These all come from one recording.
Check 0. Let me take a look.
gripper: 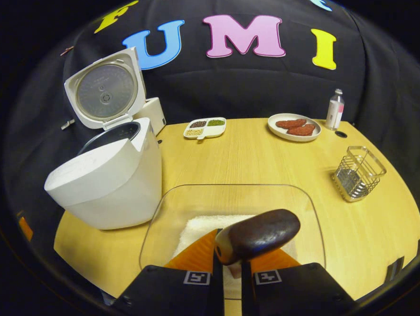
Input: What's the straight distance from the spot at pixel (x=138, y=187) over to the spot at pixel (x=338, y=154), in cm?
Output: 54.3 cm.
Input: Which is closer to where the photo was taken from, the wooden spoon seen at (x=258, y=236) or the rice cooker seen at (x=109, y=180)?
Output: The wooden spoon.
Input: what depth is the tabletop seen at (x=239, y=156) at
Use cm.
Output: 42.1 cm.
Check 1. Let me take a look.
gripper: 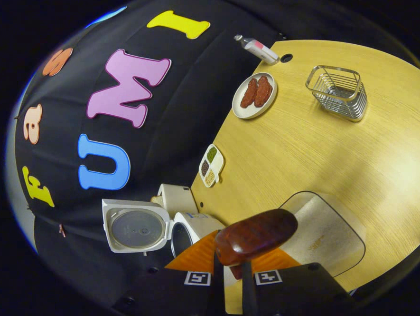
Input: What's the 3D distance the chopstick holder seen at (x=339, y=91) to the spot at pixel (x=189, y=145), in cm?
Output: 66.3 cm.
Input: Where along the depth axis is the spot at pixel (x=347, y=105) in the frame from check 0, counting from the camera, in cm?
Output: 58.3 cm.
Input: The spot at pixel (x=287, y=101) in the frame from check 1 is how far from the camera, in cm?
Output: 36.0 cm.
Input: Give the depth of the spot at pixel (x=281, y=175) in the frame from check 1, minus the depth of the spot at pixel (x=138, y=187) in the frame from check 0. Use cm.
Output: 11.4 cm.
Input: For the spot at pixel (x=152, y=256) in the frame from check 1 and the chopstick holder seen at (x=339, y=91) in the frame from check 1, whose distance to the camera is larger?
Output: The spot at pixel (x=152, y=256) in the frame from check 1.
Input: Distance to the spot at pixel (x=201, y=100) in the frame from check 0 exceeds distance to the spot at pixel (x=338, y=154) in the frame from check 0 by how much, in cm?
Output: 32.3 cm.
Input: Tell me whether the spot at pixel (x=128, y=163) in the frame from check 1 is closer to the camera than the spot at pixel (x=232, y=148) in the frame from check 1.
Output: No.
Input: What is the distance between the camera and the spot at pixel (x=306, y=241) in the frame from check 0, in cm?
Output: 18.2 cm.
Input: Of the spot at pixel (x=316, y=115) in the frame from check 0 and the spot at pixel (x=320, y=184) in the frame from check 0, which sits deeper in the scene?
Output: The spot at pixel (x=316, y=115) in the frame from check 0.
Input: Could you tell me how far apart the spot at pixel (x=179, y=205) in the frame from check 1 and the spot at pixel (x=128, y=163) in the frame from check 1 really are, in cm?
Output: 33.3 cm.
